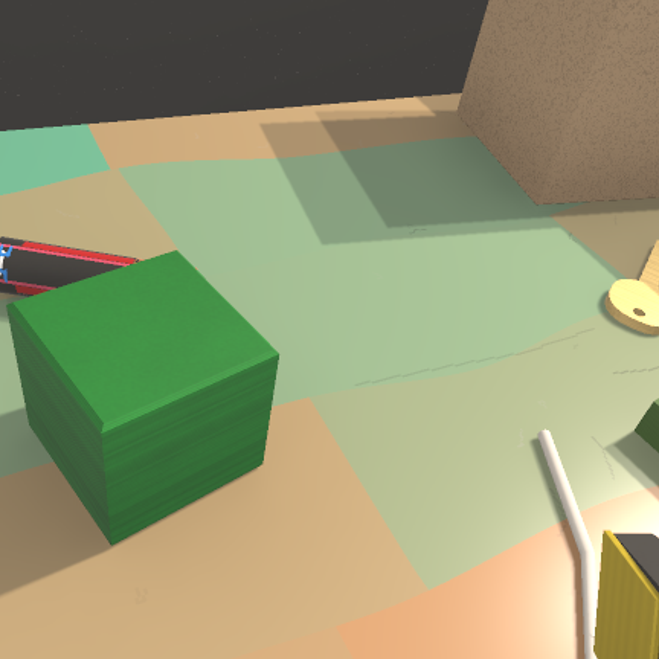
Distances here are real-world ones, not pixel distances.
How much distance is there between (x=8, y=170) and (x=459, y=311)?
0.482 ft

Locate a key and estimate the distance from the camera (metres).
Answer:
(646, 296), 0.236 metres

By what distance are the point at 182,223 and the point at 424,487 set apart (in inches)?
4.49

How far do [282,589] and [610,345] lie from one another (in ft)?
0.42

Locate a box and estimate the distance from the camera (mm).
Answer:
(626,66), 244 mm

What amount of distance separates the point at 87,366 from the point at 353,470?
0.07 metres

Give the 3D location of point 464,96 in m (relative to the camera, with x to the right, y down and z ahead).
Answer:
(0.056, -0.096, 0.312)

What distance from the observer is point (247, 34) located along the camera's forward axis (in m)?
0.59

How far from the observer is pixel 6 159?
24.3 centimetres

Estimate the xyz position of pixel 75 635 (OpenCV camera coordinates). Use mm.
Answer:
(-46, 56, 134)

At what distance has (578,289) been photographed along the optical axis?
0.24 meters

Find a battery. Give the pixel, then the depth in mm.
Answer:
(45, 266), 188 mm

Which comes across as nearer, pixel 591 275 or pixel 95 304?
pixel 95 304

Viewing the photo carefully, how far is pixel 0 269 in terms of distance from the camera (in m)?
0.19

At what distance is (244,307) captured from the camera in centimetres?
20.8

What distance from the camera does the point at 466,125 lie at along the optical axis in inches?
12.34

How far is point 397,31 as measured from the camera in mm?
653

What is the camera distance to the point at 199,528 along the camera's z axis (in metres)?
0.15

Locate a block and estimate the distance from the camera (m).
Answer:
(144,389), 0.131 m
